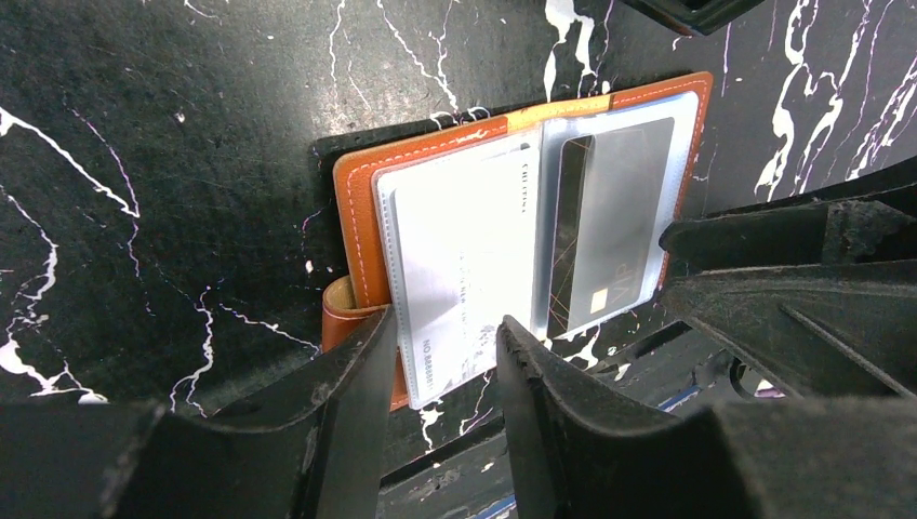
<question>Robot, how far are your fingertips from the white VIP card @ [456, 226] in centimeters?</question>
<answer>3.0</answer>
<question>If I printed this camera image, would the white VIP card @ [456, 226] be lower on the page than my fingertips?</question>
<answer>no</answer>
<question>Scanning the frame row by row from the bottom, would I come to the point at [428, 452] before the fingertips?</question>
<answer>yes</answer>
